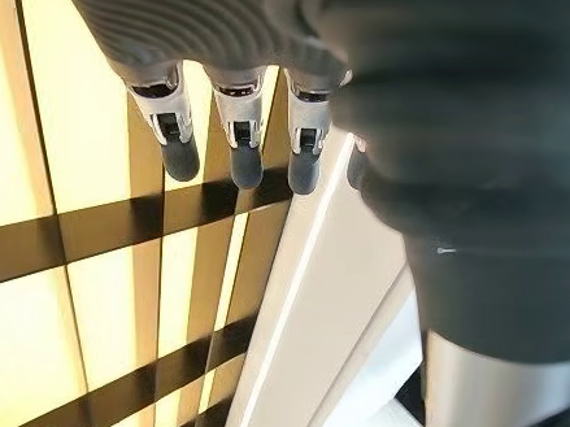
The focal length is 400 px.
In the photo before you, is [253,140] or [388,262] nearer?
[253,140]

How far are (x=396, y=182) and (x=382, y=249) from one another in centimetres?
70.3

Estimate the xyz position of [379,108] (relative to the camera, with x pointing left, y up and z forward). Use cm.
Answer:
(-1.6, 1.7, 7.0)

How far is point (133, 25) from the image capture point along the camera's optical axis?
0.09m

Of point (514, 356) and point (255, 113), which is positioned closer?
point (514, 356)

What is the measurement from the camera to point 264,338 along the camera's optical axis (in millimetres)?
1107

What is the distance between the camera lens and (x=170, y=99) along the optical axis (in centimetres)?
13.8

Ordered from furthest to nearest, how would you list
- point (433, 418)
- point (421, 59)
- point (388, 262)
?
point (388, 262)
point (433, 418)
point (421, 59)

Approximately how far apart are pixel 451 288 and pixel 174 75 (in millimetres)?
97

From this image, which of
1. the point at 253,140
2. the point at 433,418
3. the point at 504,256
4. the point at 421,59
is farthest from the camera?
the point at 253,140

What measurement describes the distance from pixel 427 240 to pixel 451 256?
0.02 metres

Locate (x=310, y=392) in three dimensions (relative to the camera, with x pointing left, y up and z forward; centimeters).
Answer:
(-6.8, -46.9, 101.9)

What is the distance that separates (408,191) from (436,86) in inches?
0.73

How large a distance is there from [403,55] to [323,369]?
0.99 metres

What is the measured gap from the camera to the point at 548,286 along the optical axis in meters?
0.09

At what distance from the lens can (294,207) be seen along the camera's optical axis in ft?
2.94

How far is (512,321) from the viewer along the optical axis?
95 mm

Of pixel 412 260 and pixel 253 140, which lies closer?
pixel 412 260

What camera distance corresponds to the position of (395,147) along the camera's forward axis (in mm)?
73

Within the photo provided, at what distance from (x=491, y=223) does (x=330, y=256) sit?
79.1 centimetres

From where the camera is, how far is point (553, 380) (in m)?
0.10

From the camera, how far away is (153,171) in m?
0.73

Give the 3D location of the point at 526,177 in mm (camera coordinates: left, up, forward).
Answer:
(-37, 5, 65)
